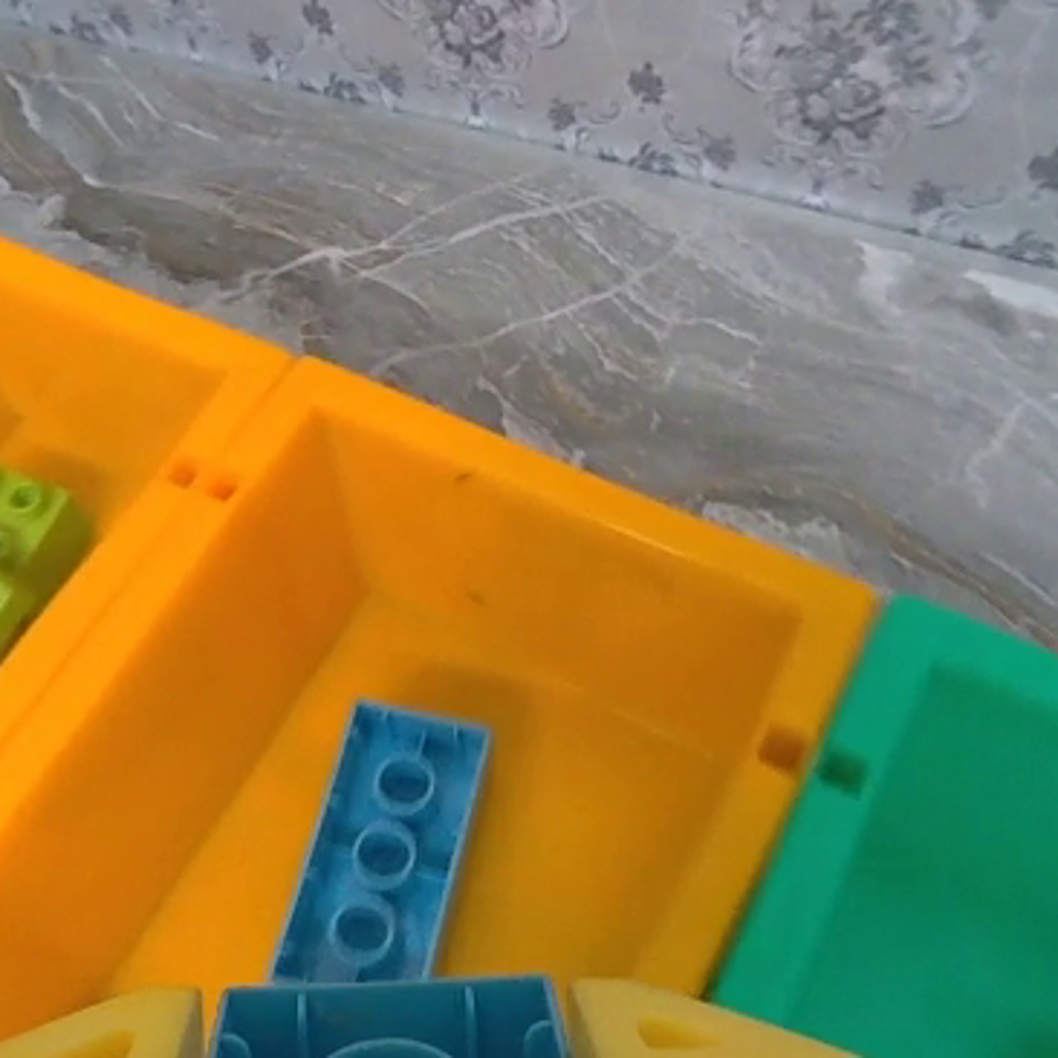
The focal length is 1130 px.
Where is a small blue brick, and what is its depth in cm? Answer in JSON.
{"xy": [371, 909], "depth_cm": 22.7}
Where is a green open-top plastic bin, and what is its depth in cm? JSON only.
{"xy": [1024, 894], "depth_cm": 21.8}
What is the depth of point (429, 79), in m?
0.38
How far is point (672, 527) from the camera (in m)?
0.20
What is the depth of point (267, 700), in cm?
26.0
